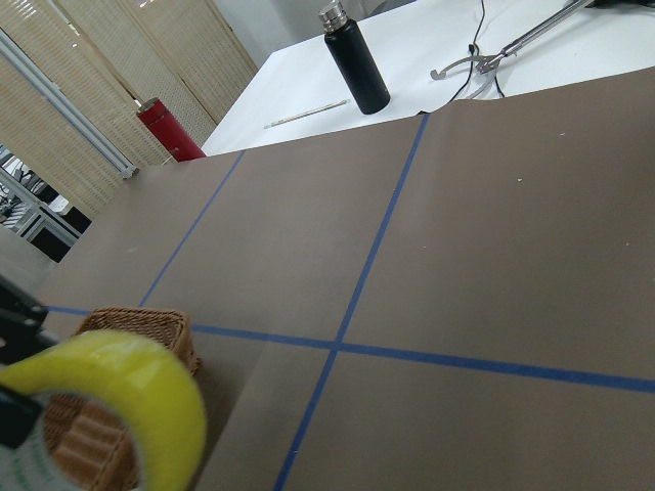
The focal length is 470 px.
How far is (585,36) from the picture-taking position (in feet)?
2.709

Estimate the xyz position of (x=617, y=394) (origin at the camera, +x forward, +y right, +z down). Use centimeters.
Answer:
(35.7, 22.0, 11.4)

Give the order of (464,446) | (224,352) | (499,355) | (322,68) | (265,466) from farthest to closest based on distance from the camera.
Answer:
(322,68), (224,352), (265,466), (499,355), (464,446)

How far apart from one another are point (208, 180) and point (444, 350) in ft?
2.151

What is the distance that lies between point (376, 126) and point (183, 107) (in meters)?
1.363

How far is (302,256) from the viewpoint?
0.649 m

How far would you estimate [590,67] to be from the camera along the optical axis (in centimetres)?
77.0

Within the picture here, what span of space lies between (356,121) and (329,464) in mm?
755

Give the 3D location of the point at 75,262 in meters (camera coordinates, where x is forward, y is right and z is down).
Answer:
(1.018, -0.545, 0.040)

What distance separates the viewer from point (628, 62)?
73.3cm

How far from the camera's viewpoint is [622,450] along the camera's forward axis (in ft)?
1.091

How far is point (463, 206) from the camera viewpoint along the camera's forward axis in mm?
562

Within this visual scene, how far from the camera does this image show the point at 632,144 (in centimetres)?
49.7

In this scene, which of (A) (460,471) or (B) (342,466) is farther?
(B) (342,466)

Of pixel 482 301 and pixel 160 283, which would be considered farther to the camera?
pixel 160 283

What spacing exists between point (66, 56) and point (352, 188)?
1279 millimetres

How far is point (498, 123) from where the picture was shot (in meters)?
0.626

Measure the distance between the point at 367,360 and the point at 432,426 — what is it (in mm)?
99

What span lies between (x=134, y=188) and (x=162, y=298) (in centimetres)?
47.3

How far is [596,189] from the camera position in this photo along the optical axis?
1.591 ft

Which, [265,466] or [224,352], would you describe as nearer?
[265,466]

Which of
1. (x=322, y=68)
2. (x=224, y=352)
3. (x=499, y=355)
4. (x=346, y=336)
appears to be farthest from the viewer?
(x=322, y=68)

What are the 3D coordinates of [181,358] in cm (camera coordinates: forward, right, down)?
(56.0, -17.3, 13.6)
